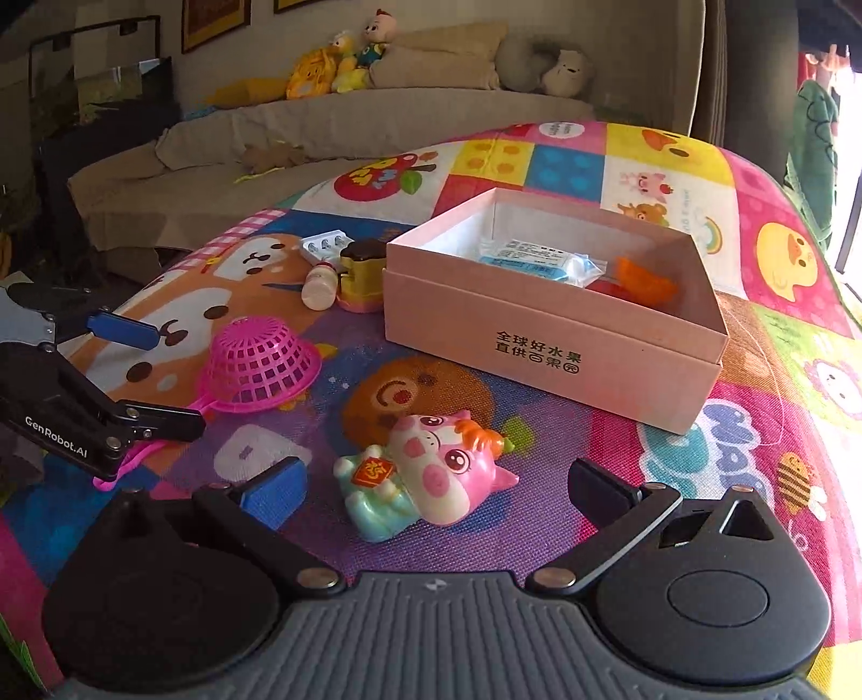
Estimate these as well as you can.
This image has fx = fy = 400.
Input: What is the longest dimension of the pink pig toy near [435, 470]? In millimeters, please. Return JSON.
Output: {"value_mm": 60}
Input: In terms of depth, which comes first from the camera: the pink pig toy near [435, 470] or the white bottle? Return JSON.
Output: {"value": "pink pig toy"}
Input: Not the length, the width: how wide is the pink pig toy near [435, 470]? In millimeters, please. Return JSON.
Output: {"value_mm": 41}
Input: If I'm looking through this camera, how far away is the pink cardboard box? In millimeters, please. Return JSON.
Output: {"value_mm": 190}
